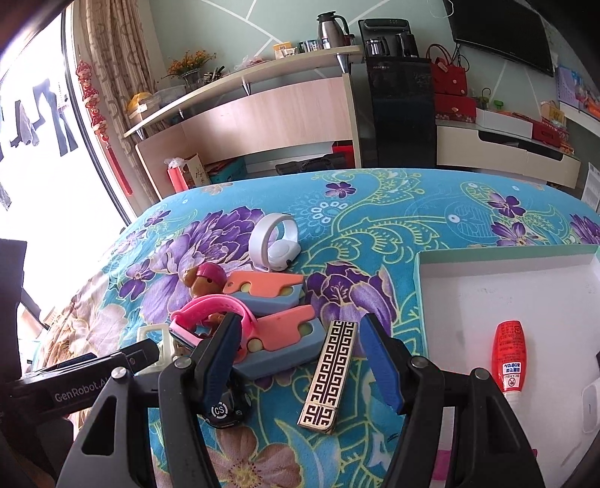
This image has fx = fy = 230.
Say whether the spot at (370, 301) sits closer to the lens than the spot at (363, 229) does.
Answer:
yes
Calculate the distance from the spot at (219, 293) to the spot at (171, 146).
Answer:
about 1.574 metres
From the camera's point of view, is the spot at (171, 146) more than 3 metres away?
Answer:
no
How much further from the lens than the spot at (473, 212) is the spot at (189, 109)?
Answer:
about 1.183 metres
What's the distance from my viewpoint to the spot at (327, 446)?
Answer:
about 0.104 metres
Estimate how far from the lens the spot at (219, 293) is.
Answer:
about 0.198 metres
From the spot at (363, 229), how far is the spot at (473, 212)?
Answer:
about 0.150 metres
